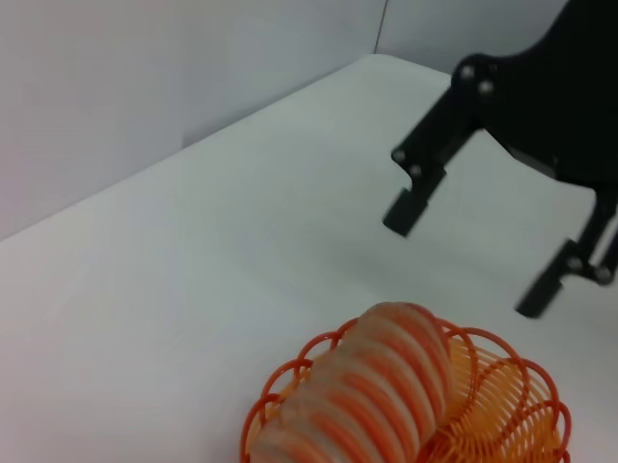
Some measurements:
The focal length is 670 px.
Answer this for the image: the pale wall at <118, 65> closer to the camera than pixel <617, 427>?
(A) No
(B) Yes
(A)
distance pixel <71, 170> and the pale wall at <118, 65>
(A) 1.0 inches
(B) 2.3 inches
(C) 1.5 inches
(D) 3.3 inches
(D)
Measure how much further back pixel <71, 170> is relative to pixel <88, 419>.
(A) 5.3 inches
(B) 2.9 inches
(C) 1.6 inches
(A)
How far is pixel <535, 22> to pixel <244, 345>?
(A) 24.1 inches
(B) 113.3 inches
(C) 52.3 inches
(A)
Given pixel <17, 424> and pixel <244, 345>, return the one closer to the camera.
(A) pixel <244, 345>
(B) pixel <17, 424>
(B)
